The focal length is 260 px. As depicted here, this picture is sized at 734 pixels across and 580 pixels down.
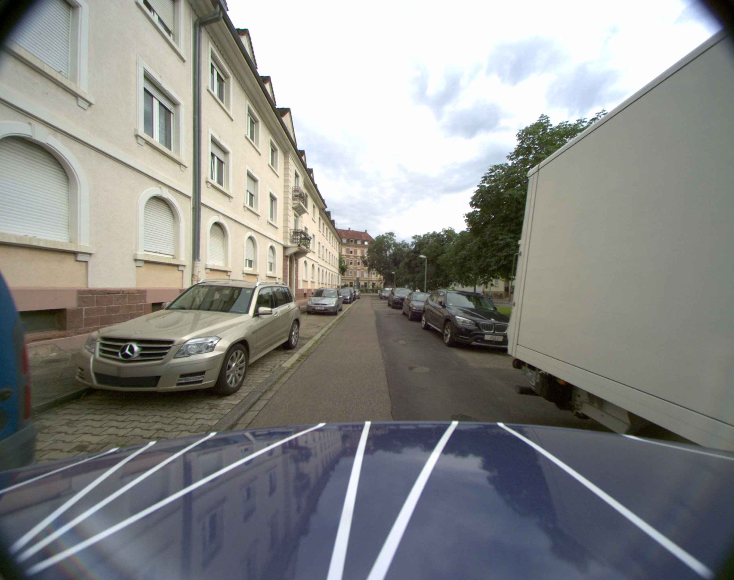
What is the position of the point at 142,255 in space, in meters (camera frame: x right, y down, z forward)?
(-5.79, -0.96, 6.60)

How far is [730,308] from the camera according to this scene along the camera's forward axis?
1251mm

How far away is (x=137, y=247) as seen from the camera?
6.24 m

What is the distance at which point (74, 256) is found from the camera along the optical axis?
4.90 m

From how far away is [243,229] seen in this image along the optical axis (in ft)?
37.9

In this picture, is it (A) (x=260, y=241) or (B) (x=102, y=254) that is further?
(A) (x=260, y=241)

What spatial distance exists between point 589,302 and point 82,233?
8.05 metres

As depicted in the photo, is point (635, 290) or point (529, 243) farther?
point (529, 243)

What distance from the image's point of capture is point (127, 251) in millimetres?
6050

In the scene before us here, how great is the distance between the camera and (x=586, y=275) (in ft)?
6.84

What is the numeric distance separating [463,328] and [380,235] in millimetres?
50773

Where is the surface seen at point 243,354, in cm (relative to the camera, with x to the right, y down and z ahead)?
(-190, 94, 391)

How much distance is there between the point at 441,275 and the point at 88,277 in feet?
83.9

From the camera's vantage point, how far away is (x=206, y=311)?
212 inches

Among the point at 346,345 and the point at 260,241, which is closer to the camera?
the point at 346,345

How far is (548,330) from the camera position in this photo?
8.02 feet

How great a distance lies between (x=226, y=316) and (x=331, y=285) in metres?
34.5

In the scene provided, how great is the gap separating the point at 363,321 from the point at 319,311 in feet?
8.40

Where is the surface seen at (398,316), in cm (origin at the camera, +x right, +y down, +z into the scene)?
(160, 129, 1398)

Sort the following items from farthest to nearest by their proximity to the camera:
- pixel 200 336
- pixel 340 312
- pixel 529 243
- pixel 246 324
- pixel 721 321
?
pixel 340 312, pixel 246 324, pixel 200 336, pixel 529 243, pixel 721 321

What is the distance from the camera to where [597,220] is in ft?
6.64

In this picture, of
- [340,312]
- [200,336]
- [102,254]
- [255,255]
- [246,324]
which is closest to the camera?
[200,336]

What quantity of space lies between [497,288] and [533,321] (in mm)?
47278
